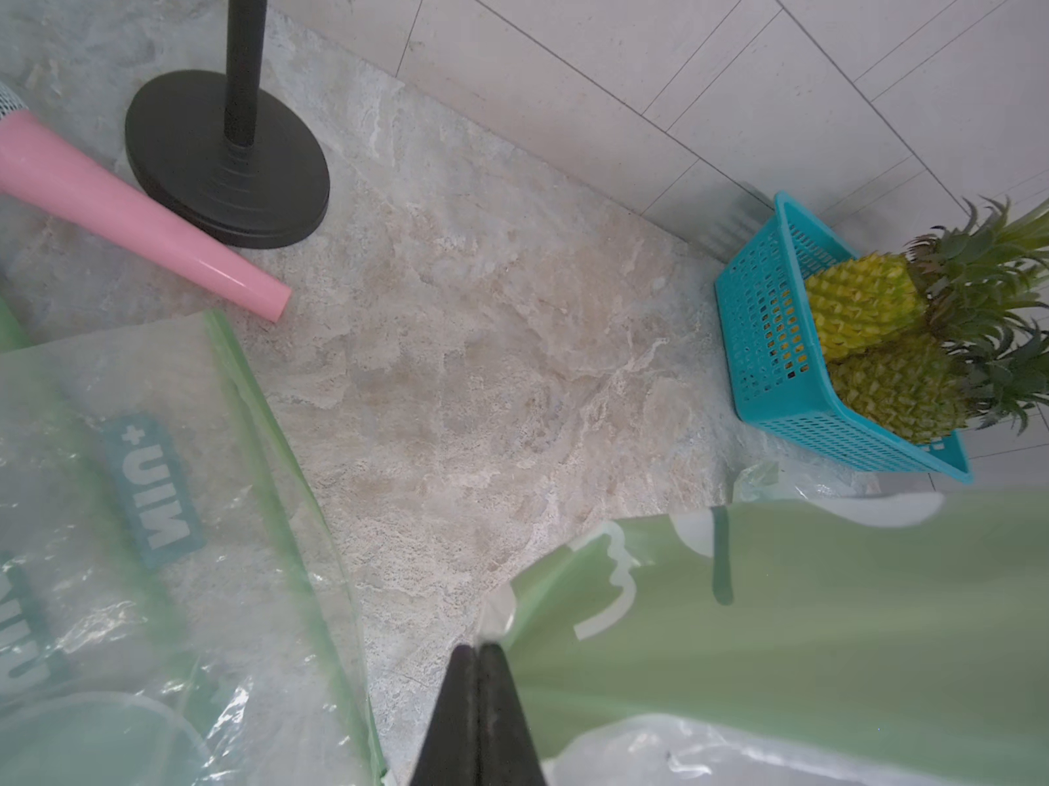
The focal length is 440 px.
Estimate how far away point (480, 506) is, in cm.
29.8
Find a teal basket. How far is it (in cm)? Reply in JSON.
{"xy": [787, 399], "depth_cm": 43.7}
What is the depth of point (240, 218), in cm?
26.0
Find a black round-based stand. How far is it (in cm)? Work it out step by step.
Location: (227, 159)
Edges: (132, 169), (291, 110)
Apparent size = √((291 - 132)² + (169 - 110)²) = 170 px
Physical size ≈ 10.4 cm
Depth = focal length · physical size / apparent size = 440 · 10.4 / 170 = 26.9 cm
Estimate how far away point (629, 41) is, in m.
0.39
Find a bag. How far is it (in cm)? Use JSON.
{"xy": [114, 620], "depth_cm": 18.9}
